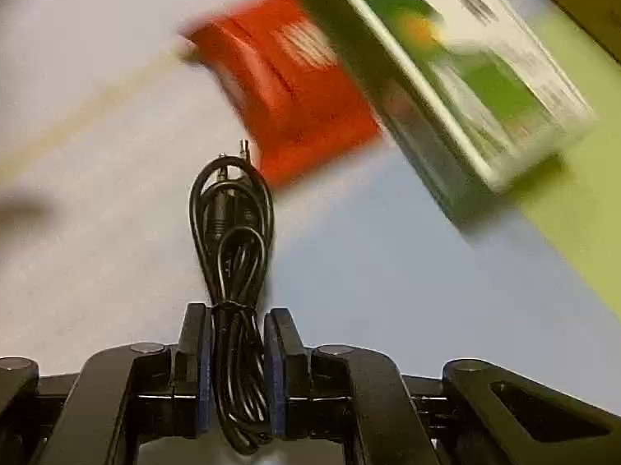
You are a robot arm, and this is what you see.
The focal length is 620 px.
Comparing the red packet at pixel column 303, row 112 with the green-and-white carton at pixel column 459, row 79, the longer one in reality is the green-and-white carton.
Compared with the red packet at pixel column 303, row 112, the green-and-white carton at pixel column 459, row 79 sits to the right in the photo.
